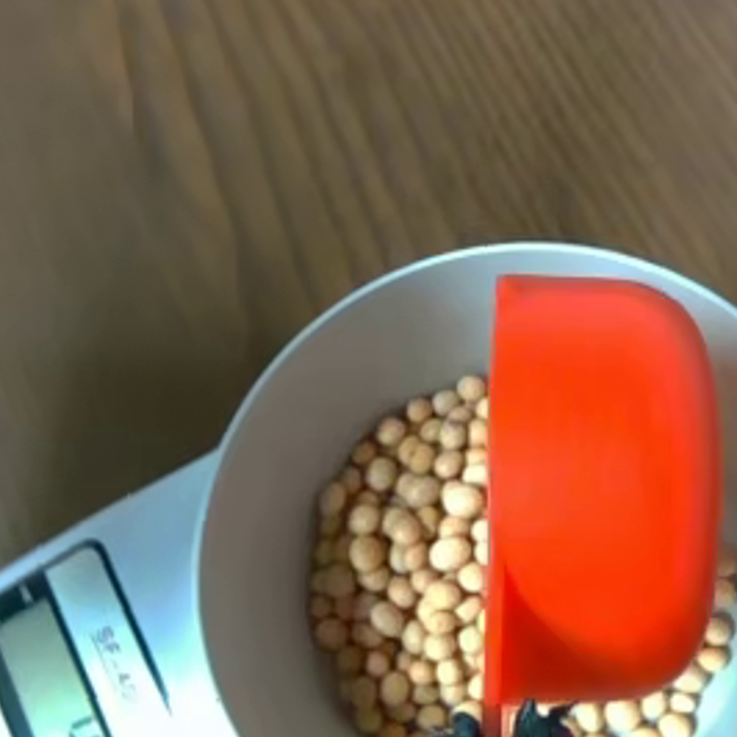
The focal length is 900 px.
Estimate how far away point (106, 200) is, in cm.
27.7
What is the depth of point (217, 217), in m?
0.27
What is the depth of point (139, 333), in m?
0.27
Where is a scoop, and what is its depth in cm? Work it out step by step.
Location: (605, 414)
Edges: (598, 699), (609, 281)
Size in pixels = √((609 - 598)² + (699 - 281)²) = 418 px
Actual size ≈ 4.9 cm
Distance = focal length · actual size / size in pixels = 900 · 4.9 / 418 = 10.6 cm
